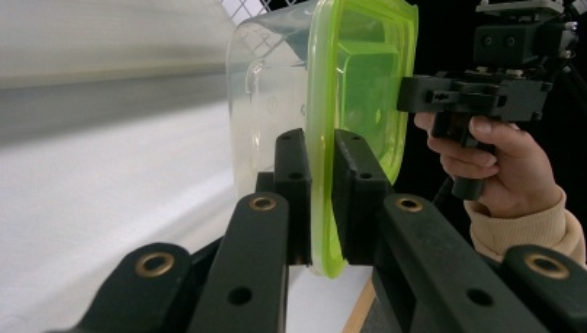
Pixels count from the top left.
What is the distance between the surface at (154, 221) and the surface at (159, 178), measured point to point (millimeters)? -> 37 mm
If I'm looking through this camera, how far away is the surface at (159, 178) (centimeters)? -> 24.9 cm
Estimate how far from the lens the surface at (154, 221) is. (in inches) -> 9.1 in
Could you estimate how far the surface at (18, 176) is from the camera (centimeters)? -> 18.5 cm
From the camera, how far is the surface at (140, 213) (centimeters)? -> 22.5 cm
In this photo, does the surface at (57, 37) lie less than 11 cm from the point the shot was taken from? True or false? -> False
